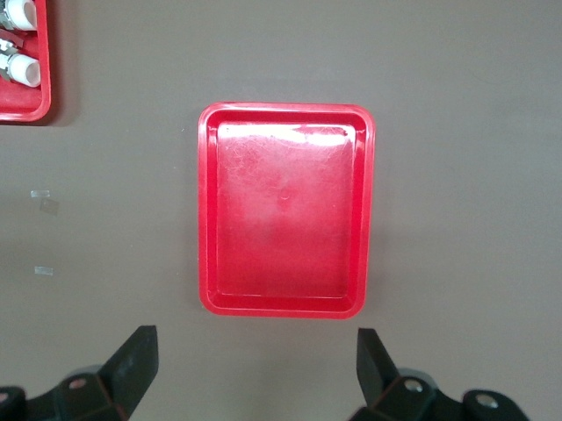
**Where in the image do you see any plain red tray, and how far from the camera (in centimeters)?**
(286, 220), 54.9 centimetres

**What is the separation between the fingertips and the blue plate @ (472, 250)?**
I can't tell, because I don't see any blue plate.

